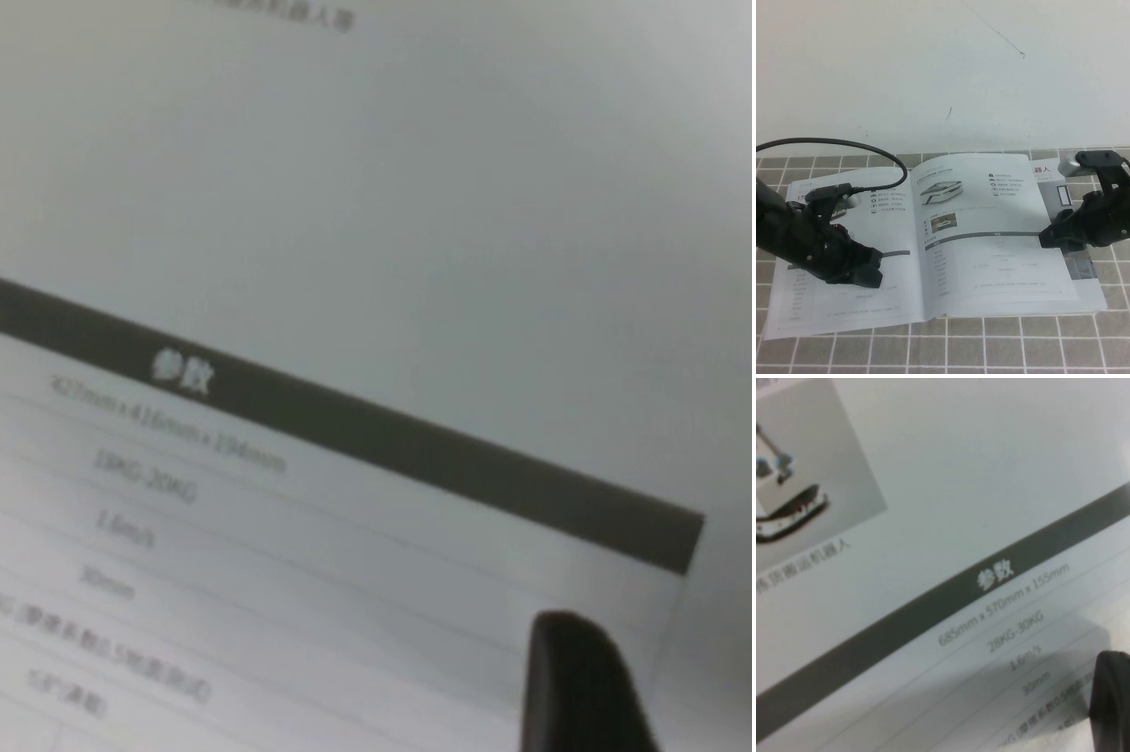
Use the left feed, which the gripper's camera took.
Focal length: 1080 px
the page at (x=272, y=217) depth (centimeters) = 15.8
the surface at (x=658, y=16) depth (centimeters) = 15.3
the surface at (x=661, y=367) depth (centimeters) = 14.3
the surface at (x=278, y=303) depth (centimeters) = 15.5
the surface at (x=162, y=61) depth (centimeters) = 16.8
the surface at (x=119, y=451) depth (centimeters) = 15.4
